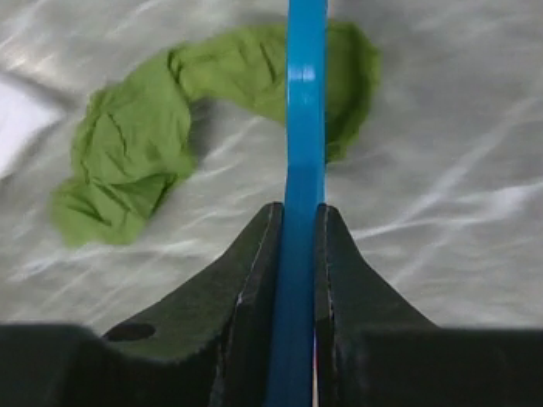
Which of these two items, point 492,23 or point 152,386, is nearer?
point 152,386

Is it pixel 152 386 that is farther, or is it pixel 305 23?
pixel 305 23

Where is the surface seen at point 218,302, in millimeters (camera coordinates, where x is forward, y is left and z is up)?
(89, 7, -14)

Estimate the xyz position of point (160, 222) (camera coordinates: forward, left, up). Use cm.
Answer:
(26.4, 4.7, -0.7)

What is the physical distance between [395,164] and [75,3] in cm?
14.0

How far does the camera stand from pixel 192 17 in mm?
227

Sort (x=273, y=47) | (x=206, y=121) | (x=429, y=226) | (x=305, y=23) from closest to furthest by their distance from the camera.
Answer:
(x=305, y=23) < (x=273, y=47) < (x=206, y=121) < (x=429, y=226)

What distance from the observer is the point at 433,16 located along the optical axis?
0.23m

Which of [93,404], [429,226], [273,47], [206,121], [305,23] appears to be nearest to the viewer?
[93,404]

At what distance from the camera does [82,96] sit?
240 mm

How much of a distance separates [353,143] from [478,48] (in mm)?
62

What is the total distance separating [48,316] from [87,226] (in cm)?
5.4

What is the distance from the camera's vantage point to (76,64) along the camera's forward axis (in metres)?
0.23

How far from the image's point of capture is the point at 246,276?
0.10 m

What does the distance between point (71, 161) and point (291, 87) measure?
0.14m

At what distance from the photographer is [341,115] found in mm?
226

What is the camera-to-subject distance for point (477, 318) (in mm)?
285

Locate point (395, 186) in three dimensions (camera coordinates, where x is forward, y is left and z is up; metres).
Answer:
(0.256, -0.053, 0.007)

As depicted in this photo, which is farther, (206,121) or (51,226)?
(51,226)

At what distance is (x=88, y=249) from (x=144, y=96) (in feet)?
0.25

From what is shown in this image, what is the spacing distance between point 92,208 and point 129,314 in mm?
57

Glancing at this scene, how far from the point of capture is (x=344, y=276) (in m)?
0.10

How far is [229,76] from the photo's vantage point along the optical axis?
0.726ft
